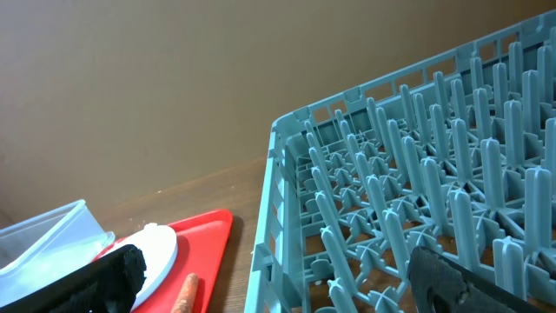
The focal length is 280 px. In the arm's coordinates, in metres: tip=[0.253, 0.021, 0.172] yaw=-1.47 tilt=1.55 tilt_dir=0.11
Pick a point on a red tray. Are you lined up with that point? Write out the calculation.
Red tray: pixel (203, 229)
Spot straight below the gripper: below the picture
Error right in the picture ≈ -0.213 m
Error up in the picture ≈ 0.308 m
Picture right, in the arm's axes = (cos(yaw), sin(yaw)) = (cos(-1.47), sin(-1.47)) = (0.101, -0.995)
Picture up, in the arm's axes = (-sin(yaw), cos(yaw)) = (0.995, 0.101)
Move = error right · picture right + error up · picture up = -0.213 · (0.101, -0.995) + 0.308 · (0.995, 0.101) = (0.285, 0.243) m
New position = tip + move = (0.253, 0.021) + (0.285, 0.243) = (0.538, 0.264) m
Distance to move = √(0.285² + 0.243²) = 0.375 m
Lined up (within 0.02 m)? 0.375 ≥ 0.02, so no
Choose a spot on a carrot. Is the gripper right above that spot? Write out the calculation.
Carrot: pixel (184, 295)
Spot straight below the gripper: below the picture
Error right in the picture ≈ -0.190 m
Error up in the picture ≈ 0.160 m
Picture right, in the arm's axes = (cos(yaw), sin(yaw)) = (cos(-1.47), sin(-1.47)) = (0.101, -0.995)
Picture up, in the arm's axes = (-sin(yaw), cos(yaw)) = (0.995, 0.101)
Move = error right · picture right + error up · picture up = -0.190 · (0.101, -0.995) + 0.160 · (0.995, 0.101) = (0.140, 0.205) m
New position = tip + move = (0.253, 0.021) + (0.140, 0.205) = (0.393, 0.226) m
Distance to move = √(0.140² + 0.205²) = 0.248 m
Lined up (within 0.02 m)? 0.248 ≥ 0.02, so no
